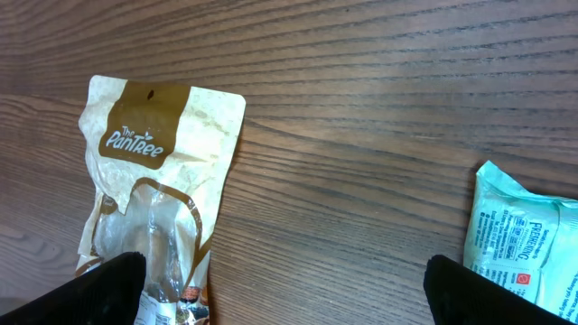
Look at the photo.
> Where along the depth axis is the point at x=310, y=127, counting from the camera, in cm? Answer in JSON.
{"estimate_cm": 18.4}
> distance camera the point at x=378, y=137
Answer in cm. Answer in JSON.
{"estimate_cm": 16.9}
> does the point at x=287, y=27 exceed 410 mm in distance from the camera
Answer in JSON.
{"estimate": false}
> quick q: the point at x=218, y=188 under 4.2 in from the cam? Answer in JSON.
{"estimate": false}
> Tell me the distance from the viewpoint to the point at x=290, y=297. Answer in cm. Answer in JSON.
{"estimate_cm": 21.1}
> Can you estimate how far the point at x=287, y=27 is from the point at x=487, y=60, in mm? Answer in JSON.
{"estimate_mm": 110}
